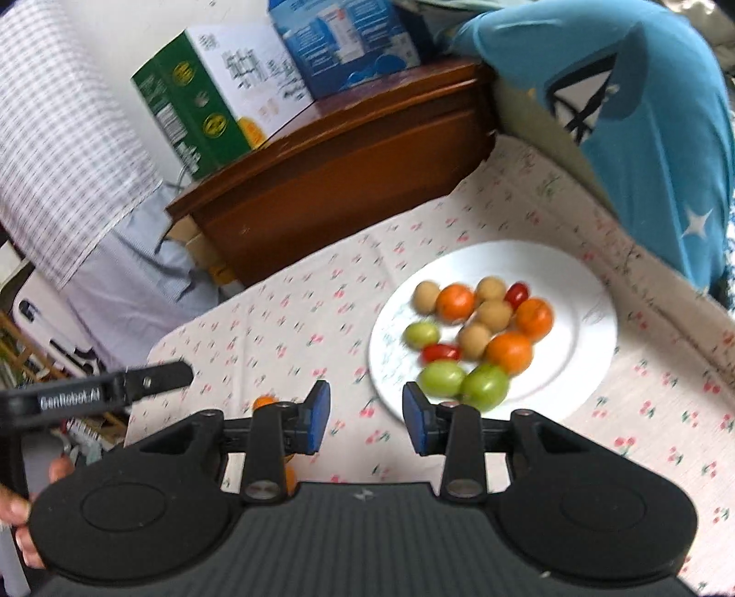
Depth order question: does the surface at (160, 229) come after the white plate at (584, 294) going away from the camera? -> yes
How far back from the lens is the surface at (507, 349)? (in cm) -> 21.4
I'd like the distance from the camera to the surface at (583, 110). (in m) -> 0.171
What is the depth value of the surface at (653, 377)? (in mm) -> 171
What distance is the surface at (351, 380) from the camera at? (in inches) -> 11.6
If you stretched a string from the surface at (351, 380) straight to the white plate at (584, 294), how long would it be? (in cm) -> 21.0
